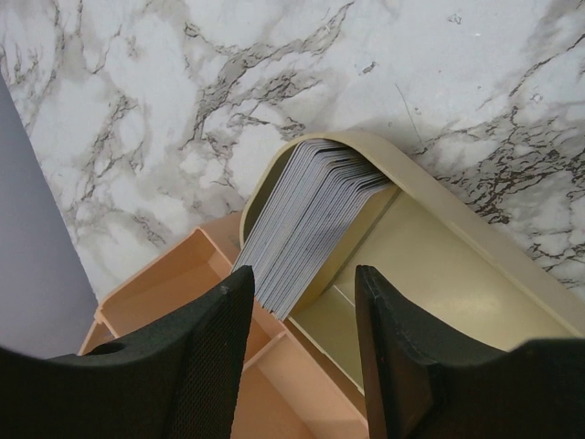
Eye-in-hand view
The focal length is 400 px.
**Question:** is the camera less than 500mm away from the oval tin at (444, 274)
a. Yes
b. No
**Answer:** a.

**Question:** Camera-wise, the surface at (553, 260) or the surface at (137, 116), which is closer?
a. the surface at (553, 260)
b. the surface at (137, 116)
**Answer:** a.

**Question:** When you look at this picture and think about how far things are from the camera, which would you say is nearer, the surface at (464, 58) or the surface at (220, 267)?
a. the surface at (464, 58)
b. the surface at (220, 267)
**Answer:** a.

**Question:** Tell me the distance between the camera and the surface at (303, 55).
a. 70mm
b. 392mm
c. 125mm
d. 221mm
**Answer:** d.

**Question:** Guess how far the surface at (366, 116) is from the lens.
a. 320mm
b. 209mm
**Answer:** b.

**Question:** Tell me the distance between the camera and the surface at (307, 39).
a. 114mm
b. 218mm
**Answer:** b.

